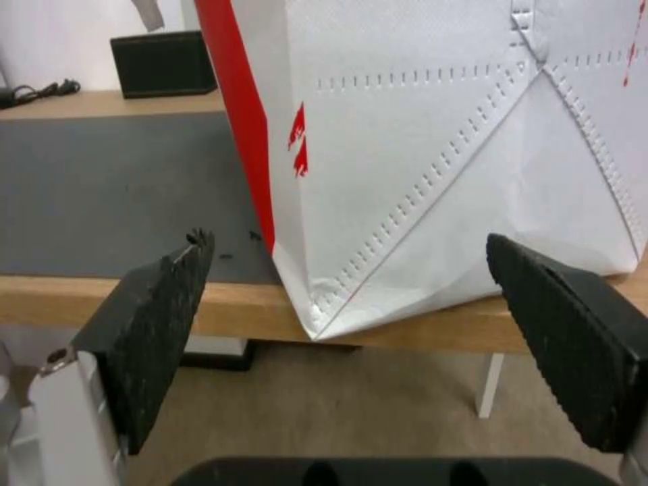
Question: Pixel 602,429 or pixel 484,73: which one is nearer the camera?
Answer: pixel 602,429

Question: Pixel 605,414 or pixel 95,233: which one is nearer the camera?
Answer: pixel 605,414

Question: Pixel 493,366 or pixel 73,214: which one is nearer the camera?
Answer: pixel 73,214

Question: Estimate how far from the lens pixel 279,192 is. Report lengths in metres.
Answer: ~0.189 metres

